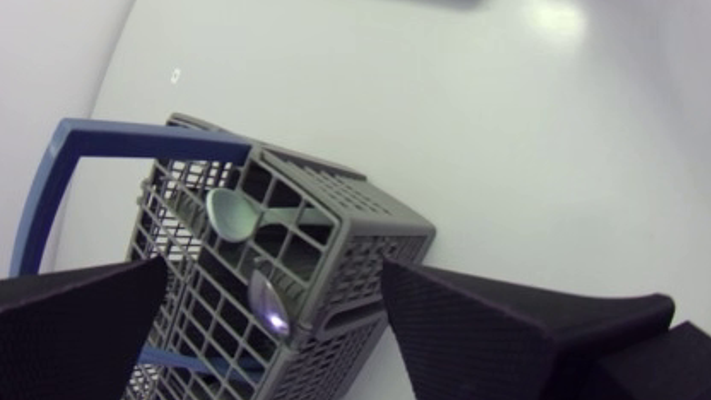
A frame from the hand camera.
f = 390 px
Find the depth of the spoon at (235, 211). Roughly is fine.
17cm from the camera.
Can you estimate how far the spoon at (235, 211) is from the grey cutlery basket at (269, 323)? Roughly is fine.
Around 5cm, point to point.
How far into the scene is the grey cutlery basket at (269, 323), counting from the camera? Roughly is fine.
15cm from the camera.
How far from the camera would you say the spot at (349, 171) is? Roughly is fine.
Somewhere near 25cm.
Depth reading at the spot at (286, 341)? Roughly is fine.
Maybe 16cm.
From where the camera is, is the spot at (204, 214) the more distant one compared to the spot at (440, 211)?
No.
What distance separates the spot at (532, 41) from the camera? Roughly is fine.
The depth is 22cm.
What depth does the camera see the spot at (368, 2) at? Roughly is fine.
Approximately 29cm.
